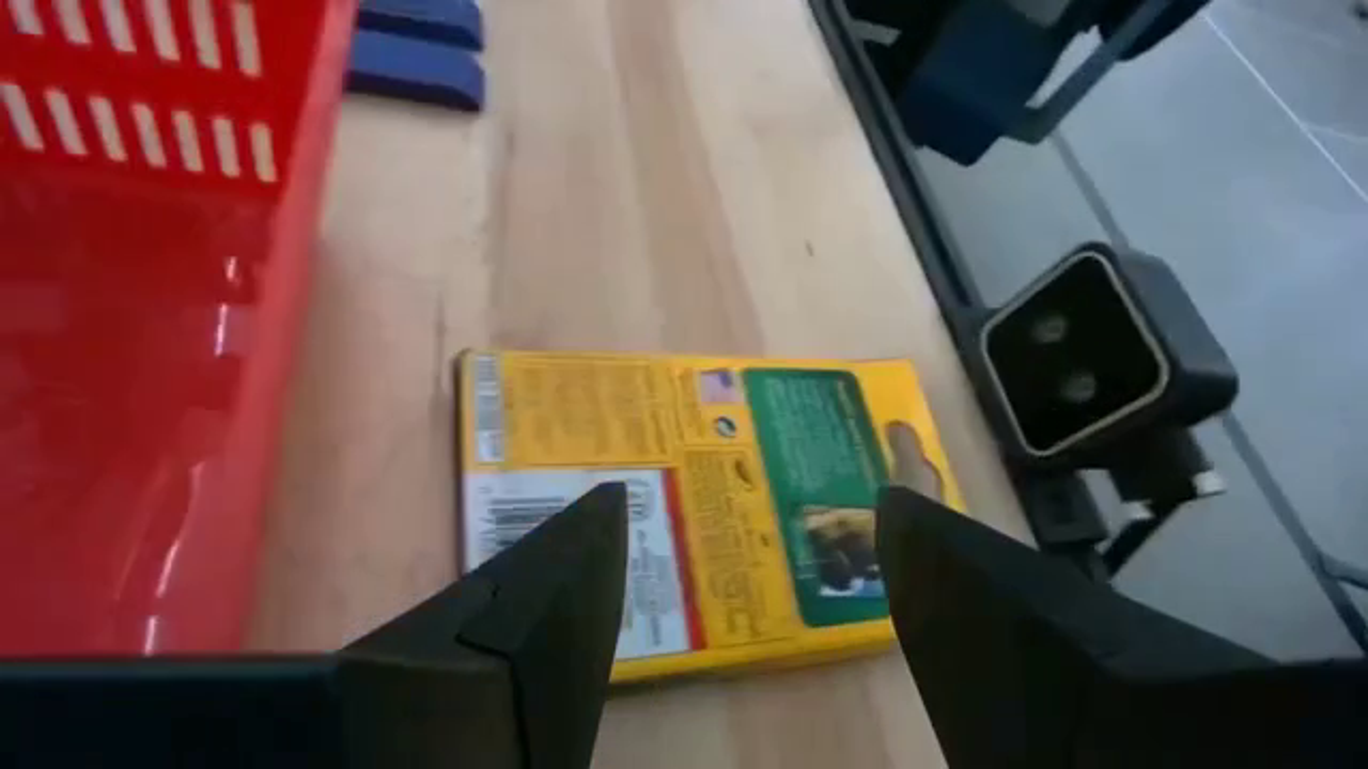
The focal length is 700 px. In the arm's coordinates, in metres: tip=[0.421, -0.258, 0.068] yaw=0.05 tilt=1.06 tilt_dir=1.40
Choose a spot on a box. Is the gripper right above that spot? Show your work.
Box: pixel (742, 441)
Going straight down, the gripper lands at: (679, 586)
Offset right in the picture ~ 0.014 m
Offset up in the picture ~ 0.034 m
Picture right, in the arm's axes = (cos(yaw), sin(yaw)) = (cos(0.05), sin(0.05)) = (0.999, 0.050)
Picture up, in the arm's axes = (-sin(yaw), cos(yaw)) = (-0.050, 0.999)
Move = offset right * picture right + offset up * picture up = 0.014 * (0.999, 0.050) + 0.034 * (-0.050, 0.999) = (0.012, 0.035) m
New position = tip + move = (0.421, -0.258) + (0.012, 0.035) = (0.433, -0.223) m
Distance to move = sqrt(0.012**2 + 0.035**2) = 0.037 m
Lined up (within 0.02 m)? 0.037 >= 0.02, so no
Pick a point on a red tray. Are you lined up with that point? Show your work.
Red tray: pixel (167, 95)
Going straight down, the gripper lands at: (679, 586)
Offset right in the picture ~ -0.114 m
Offset up in the picture ~ 0.074 m
Picture right, in the arm's axes = (cos(yaw), sin(yaw)) = (cos(0.05), sin(0.05)) = (0.999, 0.050)
Picture up, in the arm's axes = (-sin(yaw), cos(yaw)) = (-0.050, 0.999)
Move = offset right * picture right + offset up * picture up = -0.114 * (0.999, 0.050) + 0.074 * (-0.050, 0.999) = (-0.118, 0.068) m
New position = tip + move = (0.421, -0.258) + (-0.118, 0.068) = (0.303, -0.190) m
Distance to move = sqrt((-0.118)**2 + 0.068**2) = 0.136 m
Lined up (within 0.02 m)? 0.136 >= 0.02, so no
